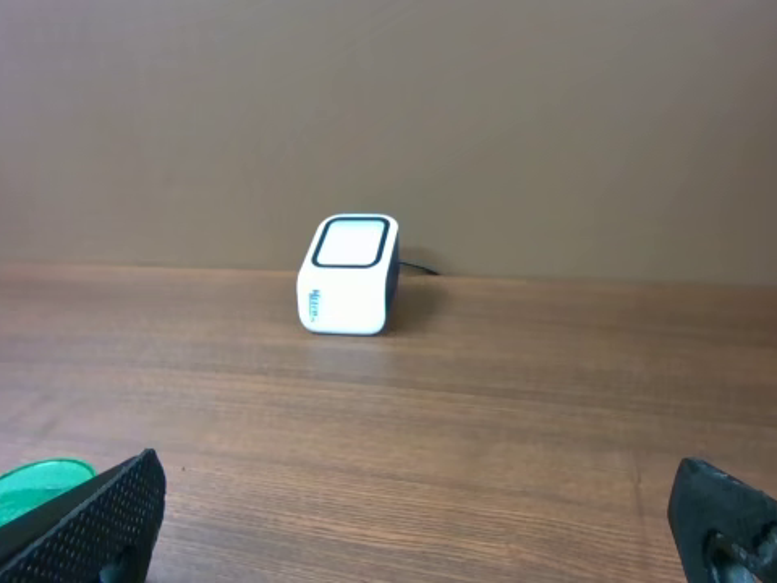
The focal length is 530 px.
### Tell me the sideways offset of the scanner relative to the end effector.
left: 2.7 in

### How far ahead, along the approach direction, is the scanner from the gripper fingers?
15.6 in

